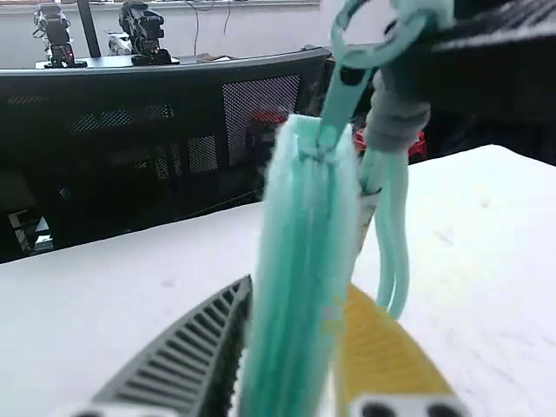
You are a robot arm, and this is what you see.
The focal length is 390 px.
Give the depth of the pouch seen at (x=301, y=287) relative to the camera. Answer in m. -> ~0.10 m
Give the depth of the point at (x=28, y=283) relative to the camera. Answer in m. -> ~0.42 m
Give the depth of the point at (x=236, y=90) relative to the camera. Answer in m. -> ~0.60 m
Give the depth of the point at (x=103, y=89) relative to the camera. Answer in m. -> ~0.51 m
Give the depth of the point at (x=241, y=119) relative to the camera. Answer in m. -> ~0.64 m
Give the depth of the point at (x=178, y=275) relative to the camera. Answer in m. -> ~0.42 m
